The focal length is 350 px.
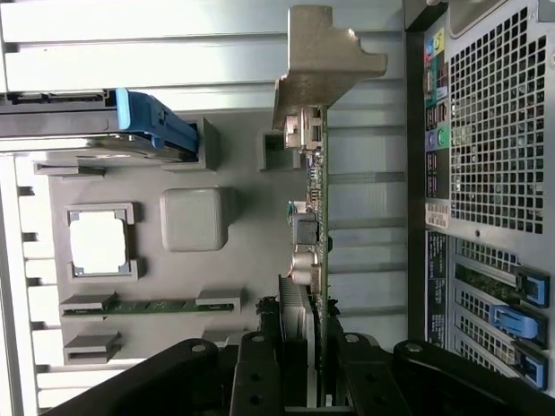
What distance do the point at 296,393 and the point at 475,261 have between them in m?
0.202

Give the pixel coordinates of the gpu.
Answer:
(316,214)

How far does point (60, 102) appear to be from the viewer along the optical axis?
147 mm

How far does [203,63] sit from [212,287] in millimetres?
190

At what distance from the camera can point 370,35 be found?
0.292m

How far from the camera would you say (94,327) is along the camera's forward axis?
0.302m

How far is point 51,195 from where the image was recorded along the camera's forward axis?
296 millimetres

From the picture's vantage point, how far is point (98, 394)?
7.8cm

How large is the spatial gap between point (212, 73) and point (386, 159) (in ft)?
0.538

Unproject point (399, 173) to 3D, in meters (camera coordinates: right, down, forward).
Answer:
(0.104, -0.030, 0.302)

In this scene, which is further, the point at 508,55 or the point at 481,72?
the point at 481,72

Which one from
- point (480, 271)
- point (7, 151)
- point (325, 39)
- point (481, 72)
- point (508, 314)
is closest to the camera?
point (325, 39)

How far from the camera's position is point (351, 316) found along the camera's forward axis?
0.312 metres

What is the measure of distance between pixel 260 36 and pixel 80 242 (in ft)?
0.736

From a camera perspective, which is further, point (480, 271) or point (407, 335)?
point (407, 335)

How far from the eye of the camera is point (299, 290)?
5.53 inches

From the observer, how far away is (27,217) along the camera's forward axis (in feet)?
0.998

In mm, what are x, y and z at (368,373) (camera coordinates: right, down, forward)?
(22, 41, 87)
